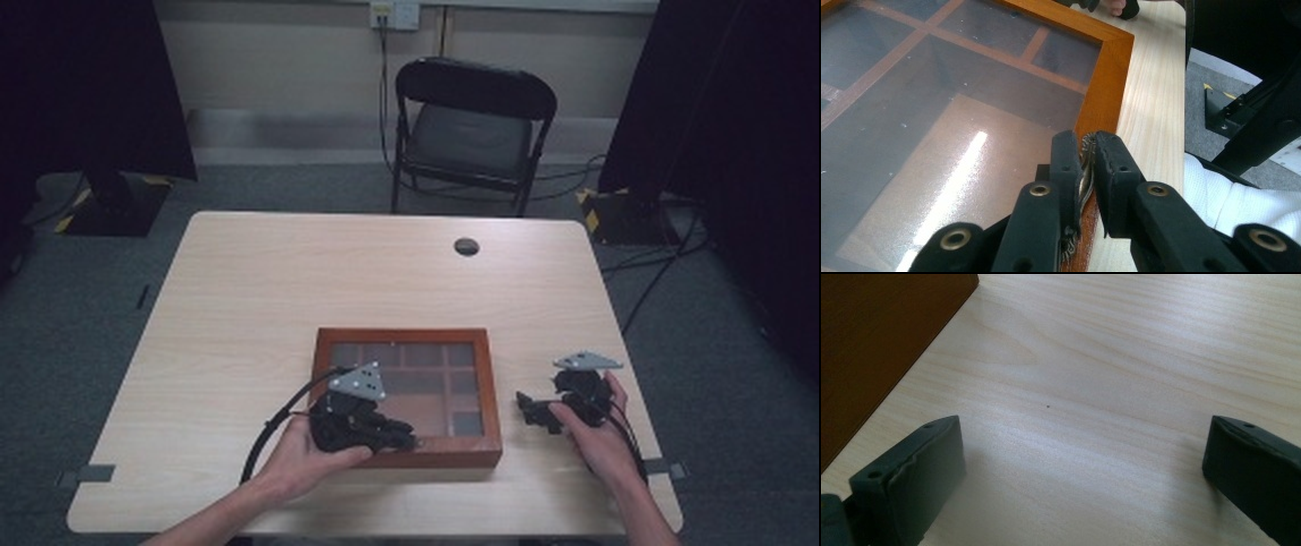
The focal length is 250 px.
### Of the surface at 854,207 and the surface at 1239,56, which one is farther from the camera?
surface at 1239,56

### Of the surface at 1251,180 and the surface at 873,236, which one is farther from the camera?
surface at 1251,180

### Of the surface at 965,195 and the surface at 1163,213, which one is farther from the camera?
surface at 965,195

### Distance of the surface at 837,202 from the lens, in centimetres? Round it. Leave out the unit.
13

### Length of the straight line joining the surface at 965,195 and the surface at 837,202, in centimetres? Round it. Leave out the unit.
6

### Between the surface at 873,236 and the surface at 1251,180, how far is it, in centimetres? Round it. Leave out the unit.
137

